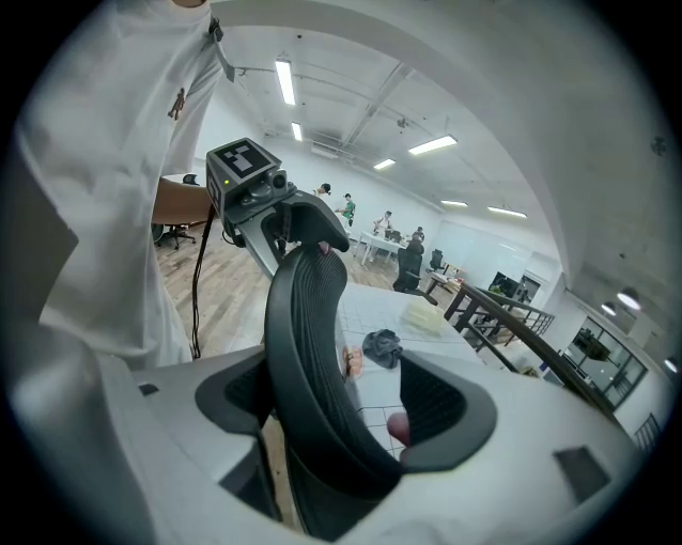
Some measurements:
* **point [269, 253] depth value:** 14.7 cm
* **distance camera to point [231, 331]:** 117.8 cm
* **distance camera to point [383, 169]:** 488.5 cm
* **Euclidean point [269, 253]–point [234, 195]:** 8.3 cm
